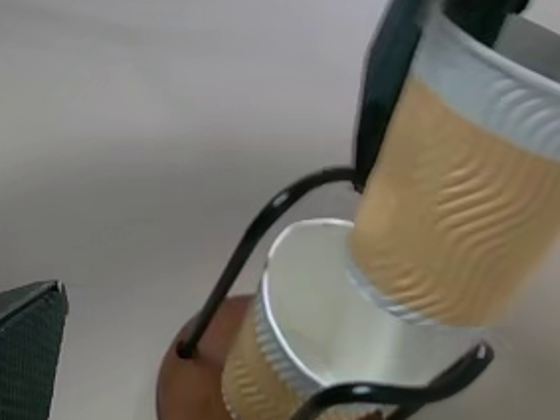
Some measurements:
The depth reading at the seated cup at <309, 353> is 0.277m.
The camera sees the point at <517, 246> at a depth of 0.233m.
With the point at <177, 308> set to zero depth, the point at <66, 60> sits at 0.062m.
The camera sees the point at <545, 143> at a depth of 0.210m.
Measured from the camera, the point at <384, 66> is 0.253m away.
